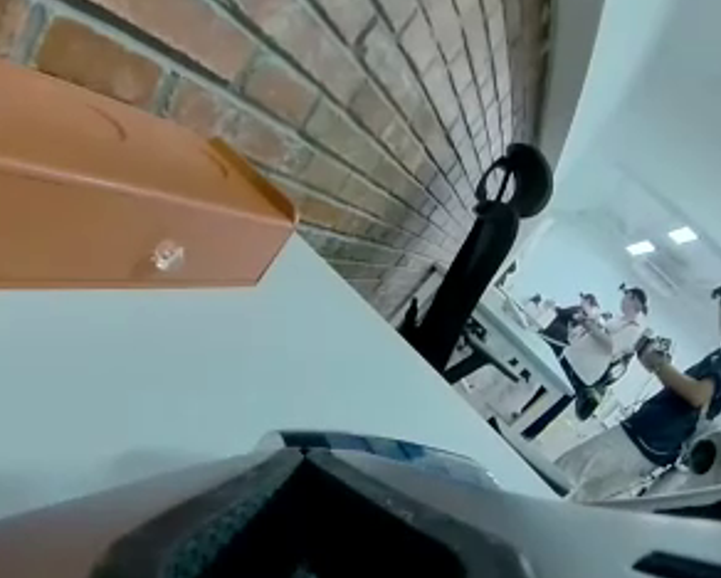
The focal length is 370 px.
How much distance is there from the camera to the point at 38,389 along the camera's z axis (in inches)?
4.57

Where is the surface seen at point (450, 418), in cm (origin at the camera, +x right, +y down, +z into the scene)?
(9.7, 13.7, 39.0)

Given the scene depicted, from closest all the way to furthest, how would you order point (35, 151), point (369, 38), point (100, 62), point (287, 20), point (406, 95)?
point (35, 151)
point (100, 62)
point (287, 20)
point (369, 38)
point (406, 95)

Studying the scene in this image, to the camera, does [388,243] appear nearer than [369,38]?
No

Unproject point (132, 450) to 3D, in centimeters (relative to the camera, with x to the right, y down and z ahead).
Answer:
(-9.3, 6.9, 13.1)

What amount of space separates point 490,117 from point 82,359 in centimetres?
101.1

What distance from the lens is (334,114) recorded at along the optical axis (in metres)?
0.460

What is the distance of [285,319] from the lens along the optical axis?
1.021 ft

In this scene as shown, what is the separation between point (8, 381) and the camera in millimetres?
107

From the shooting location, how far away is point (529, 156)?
796mm

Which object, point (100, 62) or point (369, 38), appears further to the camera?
point (369, 38)

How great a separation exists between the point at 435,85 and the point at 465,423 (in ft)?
1.735

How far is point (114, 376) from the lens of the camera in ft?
0.493

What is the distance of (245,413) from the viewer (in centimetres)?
19.6

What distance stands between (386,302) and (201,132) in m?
1.203

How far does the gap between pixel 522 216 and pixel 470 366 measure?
2.086 ft

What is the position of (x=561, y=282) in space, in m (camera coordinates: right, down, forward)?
(2.204, -0.054, 3.962)

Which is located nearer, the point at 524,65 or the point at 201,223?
the point at 201,223

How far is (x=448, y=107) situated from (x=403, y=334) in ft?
1.804

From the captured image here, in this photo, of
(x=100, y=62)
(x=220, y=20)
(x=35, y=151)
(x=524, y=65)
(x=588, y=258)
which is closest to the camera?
(x=35, y=151)

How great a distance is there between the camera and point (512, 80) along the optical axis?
847 millimetres

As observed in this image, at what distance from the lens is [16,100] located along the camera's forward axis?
13.3 centimetres

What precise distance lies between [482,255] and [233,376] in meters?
0.630
